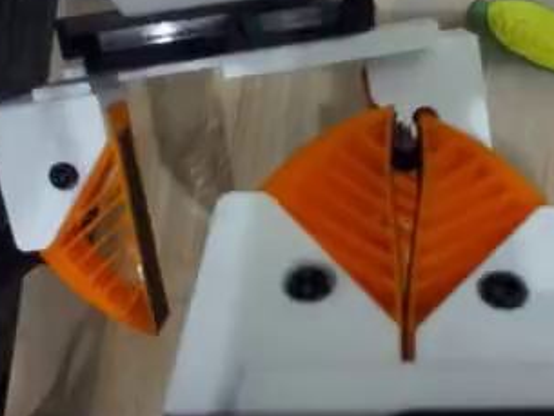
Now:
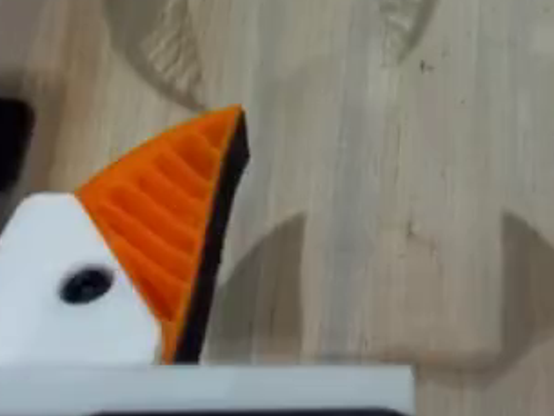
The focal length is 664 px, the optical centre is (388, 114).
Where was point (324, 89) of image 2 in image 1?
hidden
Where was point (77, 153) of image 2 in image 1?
hidden
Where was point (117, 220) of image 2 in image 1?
on the gripper
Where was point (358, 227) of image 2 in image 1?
hidden
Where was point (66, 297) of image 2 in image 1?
on the gripper
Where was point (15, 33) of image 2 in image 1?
hidden
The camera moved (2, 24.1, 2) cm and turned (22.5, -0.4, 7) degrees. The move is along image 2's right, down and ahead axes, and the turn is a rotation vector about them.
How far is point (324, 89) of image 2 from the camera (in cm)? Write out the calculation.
Match in image 1: hidden, so can't triangulate
Estimated depth ≈ 34.6 cm
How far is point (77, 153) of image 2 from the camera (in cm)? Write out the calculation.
Match in image 1: hidden, so can't triangulate
Estimated depth ≈ 33.9 cm
